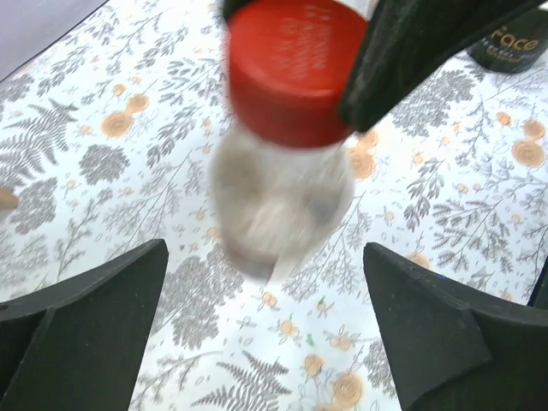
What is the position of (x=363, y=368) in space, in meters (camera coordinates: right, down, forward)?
(0.096, 0.159, 0.331)

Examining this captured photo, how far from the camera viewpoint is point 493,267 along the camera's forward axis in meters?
0.37

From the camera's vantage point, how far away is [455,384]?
78 mm

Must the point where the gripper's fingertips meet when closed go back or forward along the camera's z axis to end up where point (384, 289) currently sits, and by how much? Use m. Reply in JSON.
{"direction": "back", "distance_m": 0.025}

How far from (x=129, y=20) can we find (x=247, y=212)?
52.0cm

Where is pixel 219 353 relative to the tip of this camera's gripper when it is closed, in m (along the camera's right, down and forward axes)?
(-0.047, 0.127, 0.187)

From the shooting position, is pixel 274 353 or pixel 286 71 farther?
pixel 274 353

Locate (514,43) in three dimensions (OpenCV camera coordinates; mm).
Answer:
(318, -213, 428)

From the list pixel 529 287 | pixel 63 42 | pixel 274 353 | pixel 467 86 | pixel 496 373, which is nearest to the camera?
pixel 496 373

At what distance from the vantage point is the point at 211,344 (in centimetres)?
34.0

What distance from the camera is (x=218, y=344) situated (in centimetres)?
34.0

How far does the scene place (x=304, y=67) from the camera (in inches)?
2.96

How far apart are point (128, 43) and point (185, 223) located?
30.3cm

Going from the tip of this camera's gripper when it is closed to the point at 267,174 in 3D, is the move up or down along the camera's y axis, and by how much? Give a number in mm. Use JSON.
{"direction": "up", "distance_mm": 30}

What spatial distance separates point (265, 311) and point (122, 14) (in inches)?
19.44

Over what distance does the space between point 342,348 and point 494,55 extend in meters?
0.43

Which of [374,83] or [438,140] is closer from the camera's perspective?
[374,83]

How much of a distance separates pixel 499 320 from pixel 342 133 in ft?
0.17

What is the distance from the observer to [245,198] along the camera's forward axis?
0.420ft

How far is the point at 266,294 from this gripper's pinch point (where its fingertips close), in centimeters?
22.1

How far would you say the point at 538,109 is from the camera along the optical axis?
0.45 meters

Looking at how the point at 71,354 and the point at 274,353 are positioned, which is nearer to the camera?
the point at 71,354

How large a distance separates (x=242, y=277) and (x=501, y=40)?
0.45 meters

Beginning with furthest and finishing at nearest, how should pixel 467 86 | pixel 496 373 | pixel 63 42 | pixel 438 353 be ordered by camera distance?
pixel 63 42 → pixel 467 86 → pixel 438 353 → pixel 496 373

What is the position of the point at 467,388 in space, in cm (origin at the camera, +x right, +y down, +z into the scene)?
(4.4, 4.0, 7.3)

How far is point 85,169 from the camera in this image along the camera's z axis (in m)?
0.41

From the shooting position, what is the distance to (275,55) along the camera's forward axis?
0.251 ft
